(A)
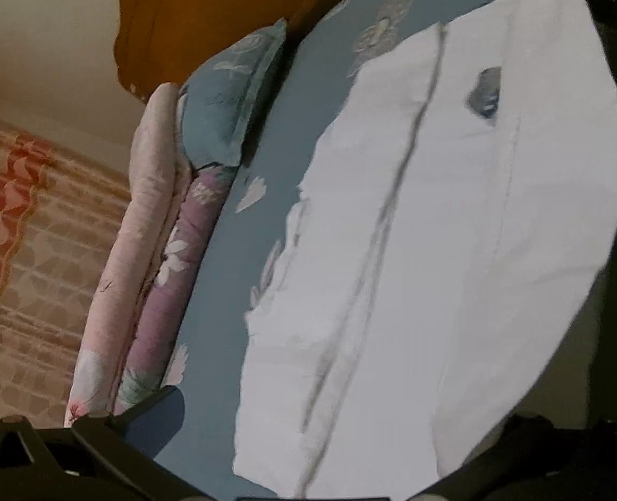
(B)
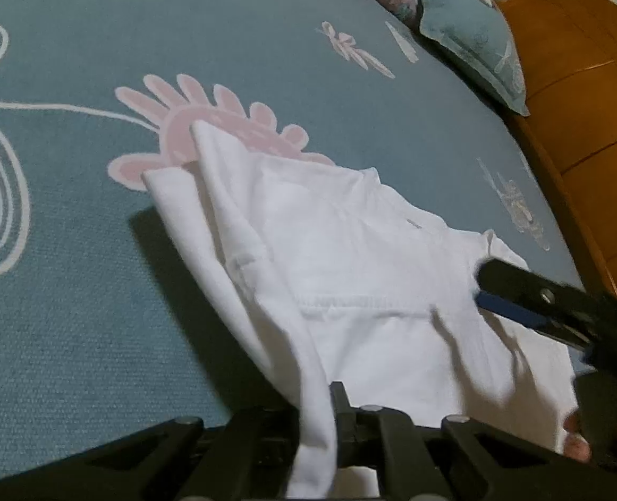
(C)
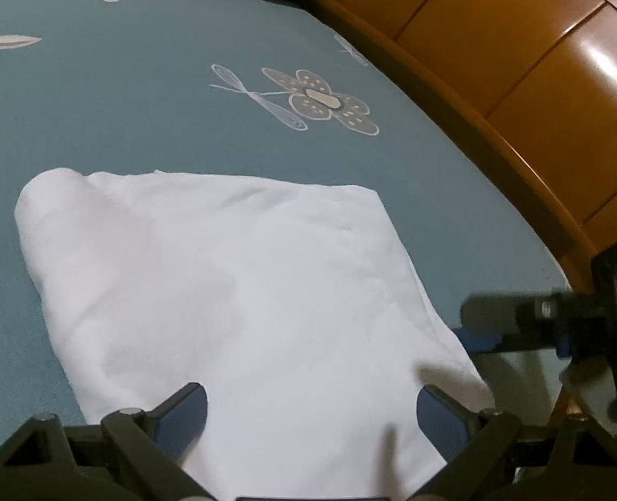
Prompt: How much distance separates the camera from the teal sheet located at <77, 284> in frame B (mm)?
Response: About 103 mm

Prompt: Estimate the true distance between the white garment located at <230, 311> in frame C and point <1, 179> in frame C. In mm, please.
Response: About 149 mm

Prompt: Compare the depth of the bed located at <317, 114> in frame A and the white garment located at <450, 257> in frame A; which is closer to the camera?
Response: The white garment

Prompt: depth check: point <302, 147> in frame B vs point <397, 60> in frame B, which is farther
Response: Point <397, 60> in frame B

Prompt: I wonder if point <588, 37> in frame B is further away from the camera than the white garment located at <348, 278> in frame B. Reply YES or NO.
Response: YES

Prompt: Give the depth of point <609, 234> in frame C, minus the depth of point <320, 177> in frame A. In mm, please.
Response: 71 mm

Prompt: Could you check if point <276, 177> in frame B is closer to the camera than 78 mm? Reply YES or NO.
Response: NO

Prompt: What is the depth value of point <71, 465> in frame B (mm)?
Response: About 56 mm

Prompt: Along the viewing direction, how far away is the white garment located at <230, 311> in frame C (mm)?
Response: About 183 mm

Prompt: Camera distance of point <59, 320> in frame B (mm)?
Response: About 94 mm

